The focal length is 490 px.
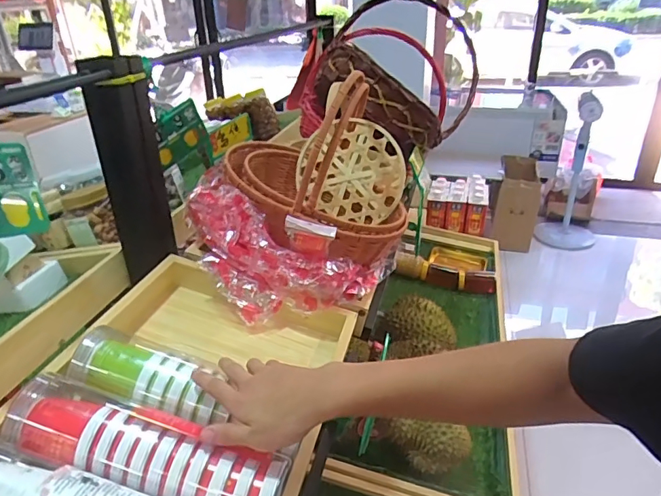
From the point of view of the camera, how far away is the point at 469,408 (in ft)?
1.507

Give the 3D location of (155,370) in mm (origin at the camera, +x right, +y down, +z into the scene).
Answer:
(-205, 144, 577)

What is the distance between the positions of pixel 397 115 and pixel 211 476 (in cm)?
87.0

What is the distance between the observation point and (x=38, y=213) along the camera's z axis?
556mm

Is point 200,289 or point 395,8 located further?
point 395,8

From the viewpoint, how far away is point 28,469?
1.489ft

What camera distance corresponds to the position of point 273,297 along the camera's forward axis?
75.4 cm

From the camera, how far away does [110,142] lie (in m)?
0.717

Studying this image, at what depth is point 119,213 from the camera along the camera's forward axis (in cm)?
76.1

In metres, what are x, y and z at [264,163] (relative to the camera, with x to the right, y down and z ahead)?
(-0.128, -0.164, 0.953)

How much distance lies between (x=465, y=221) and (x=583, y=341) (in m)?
1.534

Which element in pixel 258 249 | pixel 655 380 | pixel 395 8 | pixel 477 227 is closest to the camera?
pixel 655 380

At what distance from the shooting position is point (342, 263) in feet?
2.516

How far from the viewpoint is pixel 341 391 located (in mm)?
463

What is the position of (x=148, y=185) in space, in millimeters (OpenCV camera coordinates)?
(-277, -94, 748)

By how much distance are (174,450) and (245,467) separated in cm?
7.5

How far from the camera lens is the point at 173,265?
796 mm

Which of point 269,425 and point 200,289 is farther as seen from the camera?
point 200,289

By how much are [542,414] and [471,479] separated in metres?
0.634

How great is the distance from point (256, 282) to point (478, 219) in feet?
4.455

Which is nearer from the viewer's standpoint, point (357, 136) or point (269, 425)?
point (269, 425)

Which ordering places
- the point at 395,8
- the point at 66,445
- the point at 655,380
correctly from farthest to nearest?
the point at 395,8
the point at 66,445
the point at 655,380

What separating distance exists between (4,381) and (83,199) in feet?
1.234
